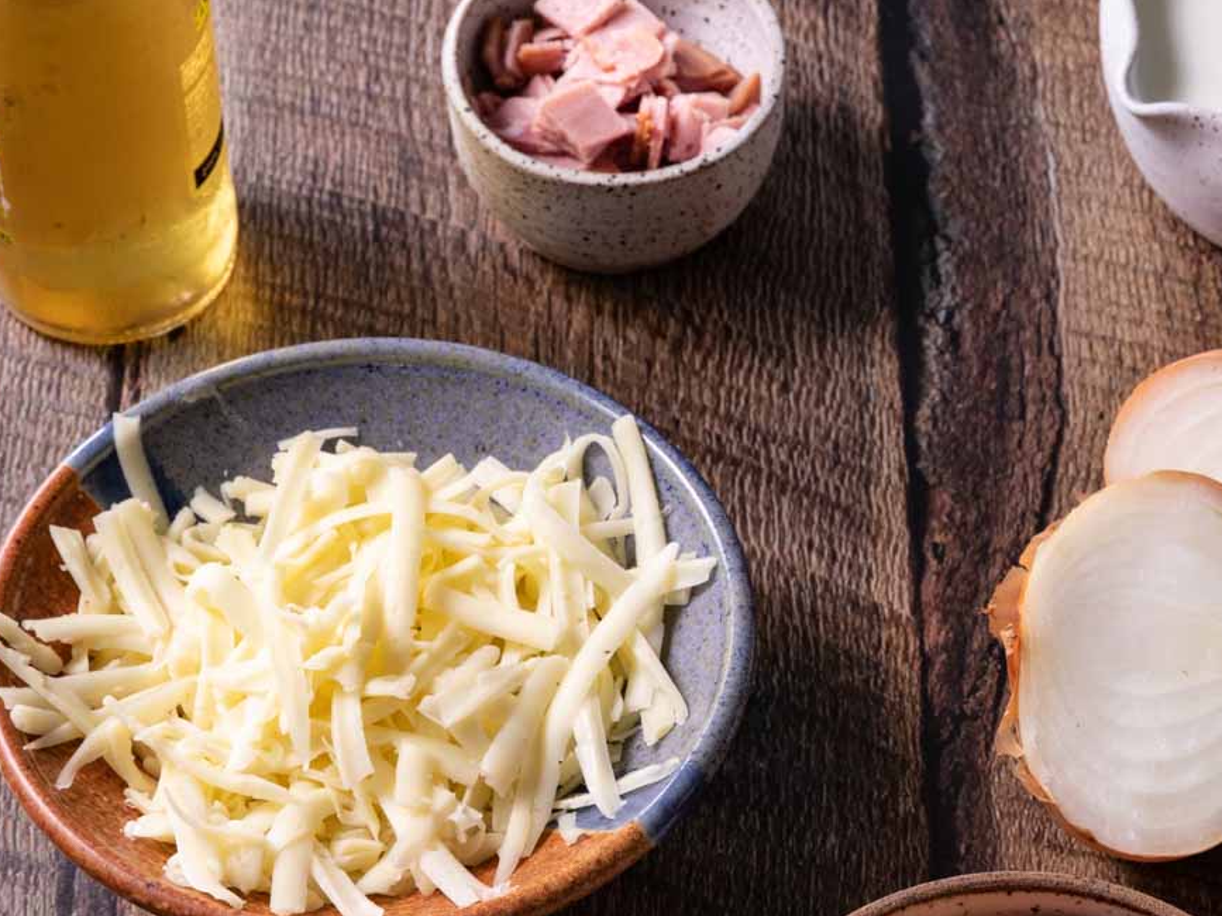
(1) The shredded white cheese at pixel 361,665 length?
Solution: Approx. 14.4 cm.
